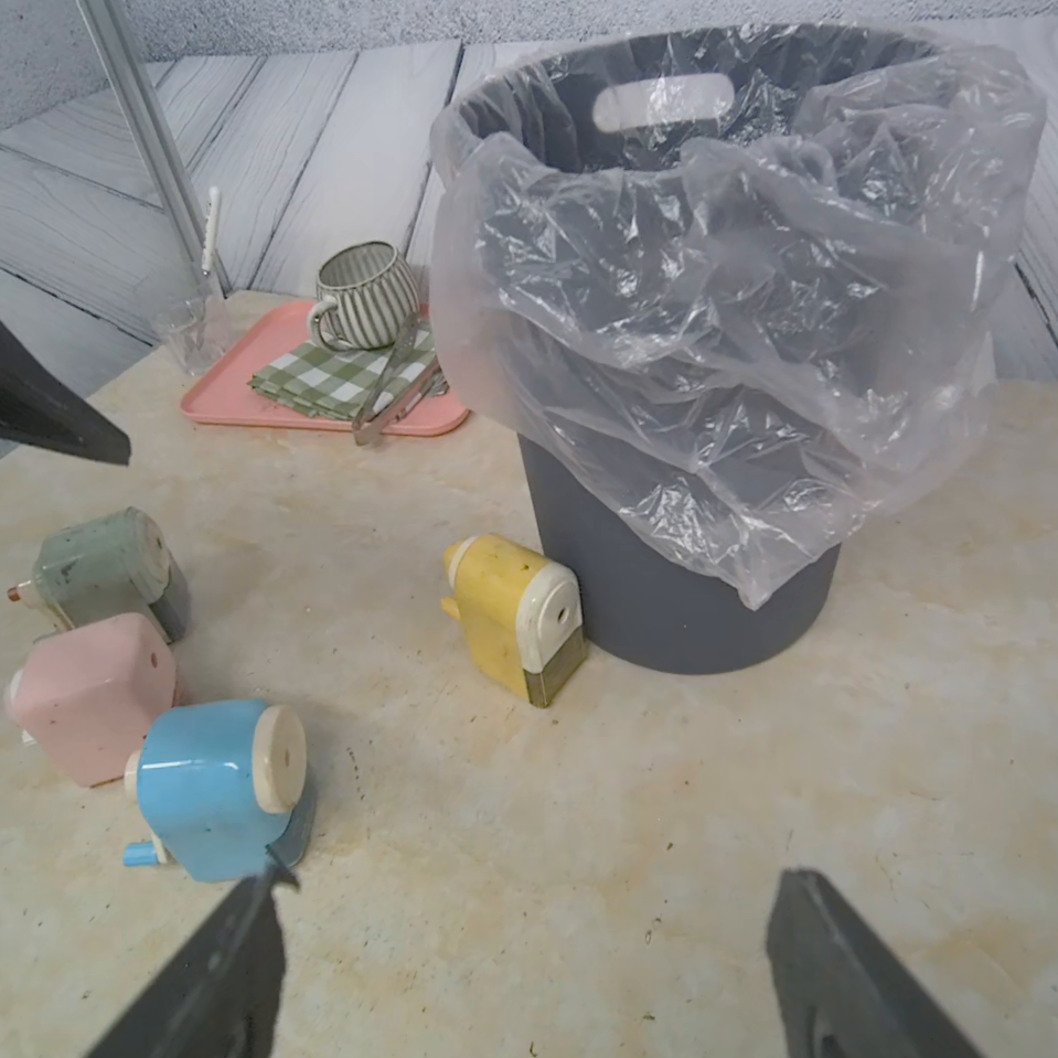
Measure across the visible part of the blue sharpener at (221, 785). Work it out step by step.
Real span ≈ 9.0 cm
Edges: (218, 882), (225, 700)
Apparent span = √((225 − 218)² + (882 − 700)²) = 182 px
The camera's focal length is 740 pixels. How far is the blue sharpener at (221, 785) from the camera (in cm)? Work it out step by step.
Depth = focal length × real span / apparent span = 740 × 9.0 / 182 = 36.6 cm
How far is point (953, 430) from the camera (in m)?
0.280
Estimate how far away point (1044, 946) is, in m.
0.317
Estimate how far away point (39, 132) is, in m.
0.770
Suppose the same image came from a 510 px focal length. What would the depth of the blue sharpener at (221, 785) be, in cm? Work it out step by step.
Depth = focal length × real span / apparent span = 510 × 9.0 / 182 = 25.2 cm
